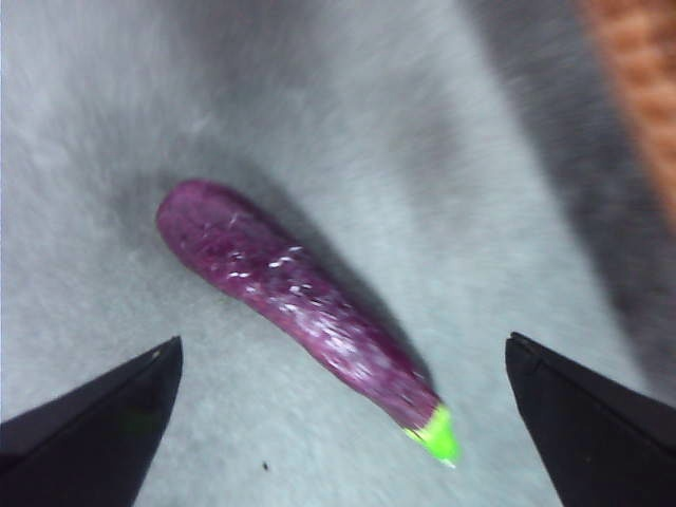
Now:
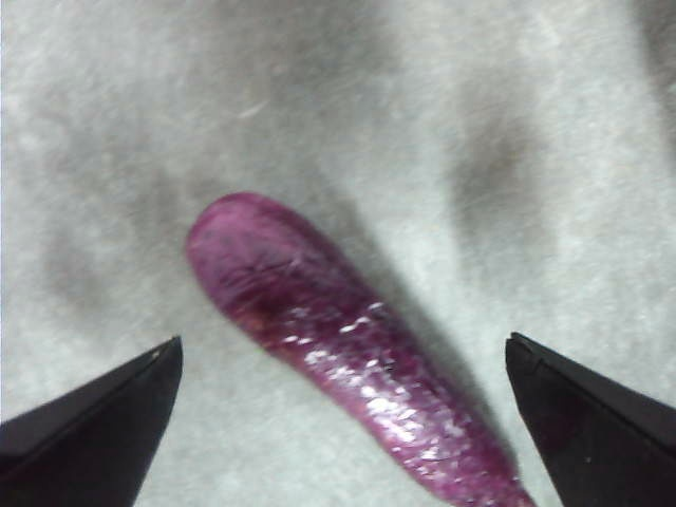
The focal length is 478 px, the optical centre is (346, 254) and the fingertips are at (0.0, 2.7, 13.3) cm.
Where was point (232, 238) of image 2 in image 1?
[188, 207]
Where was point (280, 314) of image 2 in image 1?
[225, 257]
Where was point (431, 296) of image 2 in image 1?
[350, 250]
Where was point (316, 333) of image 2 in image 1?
[251, 268]
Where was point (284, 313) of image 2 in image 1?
[228, 255]
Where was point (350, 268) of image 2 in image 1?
[274, 224]
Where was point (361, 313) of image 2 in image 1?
[284, 253]
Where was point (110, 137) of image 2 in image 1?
[99, 152]
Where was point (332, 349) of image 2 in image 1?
[264, 279]
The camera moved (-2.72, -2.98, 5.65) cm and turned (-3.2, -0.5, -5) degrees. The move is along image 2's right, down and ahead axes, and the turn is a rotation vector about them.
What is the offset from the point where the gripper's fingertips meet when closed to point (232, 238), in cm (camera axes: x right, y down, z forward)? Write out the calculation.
Match in image 1: (188, 207)
Lens distortion: small
Corrected for the turn = (188, 207) rotated by (3.2, 0.5, 5) degrees = (197, 167)
Shift in y = 167 - 238 = -71 px
Pixels from centre = 167 - 254 = -87 px
Depth = (focal length × move down - pixels from centre × move ahead) / shift = (478 × (-2.98) - (-87) × 5.65) / (-71) = (-1424.44 - (-491.55)) / (-71) = -932.89 / (-71) = 13.1 cm
Right of the camera = (x - centre x) × depth / focal length = (232 - 346) × 13.1 / 478 = -3.1 cm
Down from the camera = (y - centre y) × depth / focal length = (238 - 254) × 13.1 / 478 = -0.4 cm
Offset = (right, down, depth) - fingertips = (-3.1, -0.4, 13.1) - (0.0, 2.7, 13.3) = (-3.1, -3.1, -0.2) cm
Between the fingers? no
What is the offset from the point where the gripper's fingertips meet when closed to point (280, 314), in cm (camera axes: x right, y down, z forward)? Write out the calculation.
Match in image 1: (225, 257)
Lens distortion: small
Corrected for the turn = (225, 257) rotated by (3.2, 0.5, 5) degrees = (231, 220)
Shift in y = 220 - 314 = -94 px
Pixels from centre = 220 - 254 = -34 px
Depth = (focal length × move down - pixels from centre × move ahead) / shift = (478 × (-2.98) - (-34) × 5.65) / (-94) = (-1424.44 - (-192.1)) / (-94) = -1232.34 / (-94) = 13.1 cm
Right of the camera = (x - centre x) × depth / focal length = (280 - 346) × 13.1 / 478 = -1.8 cm
Down from the camera = (y - centre y) × depth / focal length = (314 - 254) × 13.1 / 478 = 1.6 cm
Offset = (right, down, depth) - fingertips = (-1.8, 1.6, 13.1) - (0.0, 2.7, 13.3) = (-1.8, -1.1, -0.2) cm
Between the fingers? maybe
